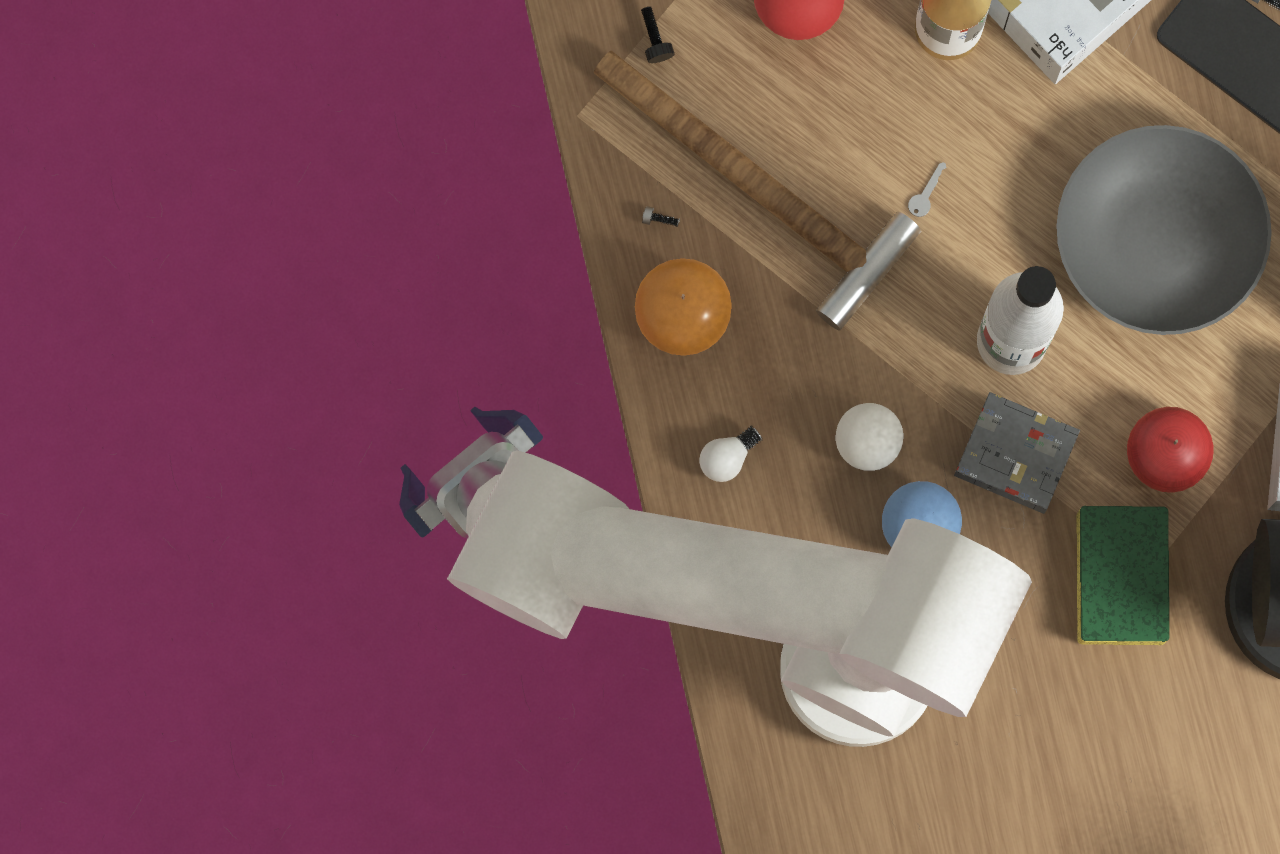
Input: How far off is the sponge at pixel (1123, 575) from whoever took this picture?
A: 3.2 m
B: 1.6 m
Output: A
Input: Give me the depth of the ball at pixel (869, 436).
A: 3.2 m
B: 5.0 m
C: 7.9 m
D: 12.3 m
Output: A
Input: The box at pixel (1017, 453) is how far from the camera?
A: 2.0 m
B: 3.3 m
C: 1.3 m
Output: B
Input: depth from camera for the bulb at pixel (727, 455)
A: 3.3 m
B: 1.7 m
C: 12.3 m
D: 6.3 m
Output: A
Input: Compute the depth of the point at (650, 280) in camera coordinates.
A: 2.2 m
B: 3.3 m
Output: B
